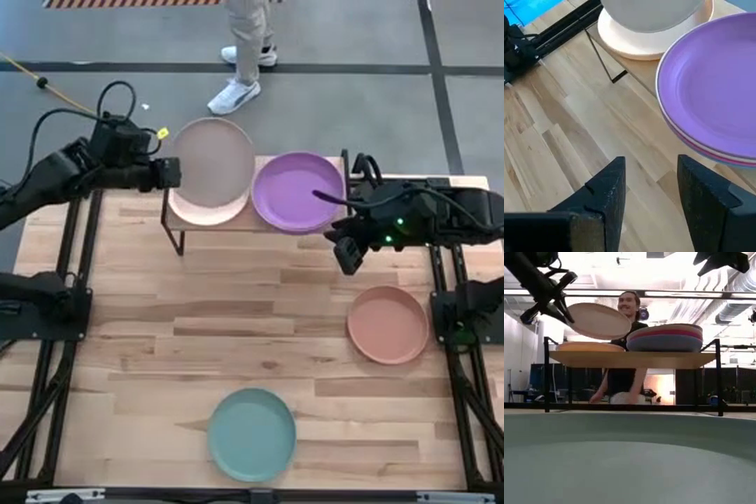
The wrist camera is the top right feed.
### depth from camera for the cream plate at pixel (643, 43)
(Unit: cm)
About 36.9 cm from the camera.

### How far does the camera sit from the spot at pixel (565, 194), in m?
0.439 m or so.

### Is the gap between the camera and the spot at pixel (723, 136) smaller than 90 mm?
no

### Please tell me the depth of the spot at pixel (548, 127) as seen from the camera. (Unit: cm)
52.4 cm or so.

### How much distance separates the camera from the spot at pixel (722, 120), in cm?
The camera is 23.8 cm from the spot at pixel (722, 120).

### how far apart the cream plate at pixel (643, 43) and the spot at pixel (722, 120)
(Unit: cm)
They're about 19.9 cm apart.

